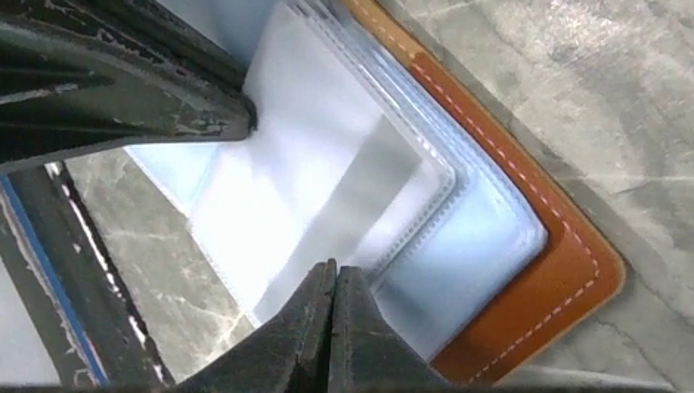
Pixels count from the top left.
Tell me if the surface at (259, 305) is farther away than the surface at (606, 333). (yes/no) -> Yes.
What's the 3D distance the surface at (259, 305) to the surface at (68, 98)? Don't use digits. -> Seventy-three millimetres.
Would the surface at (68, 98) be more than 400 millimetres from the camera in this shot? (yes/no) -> No.
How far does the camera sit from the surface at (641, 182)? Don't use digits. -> One hundred eight millimetres.
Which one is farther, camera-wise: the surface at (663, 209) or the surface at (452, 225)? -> The surface at (452, 225).
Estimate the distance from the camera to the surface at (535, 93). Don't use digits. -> One hundred seventeen millimetres.
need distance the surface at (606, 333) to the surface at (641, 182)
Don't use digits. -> Thirty-two millimetres.
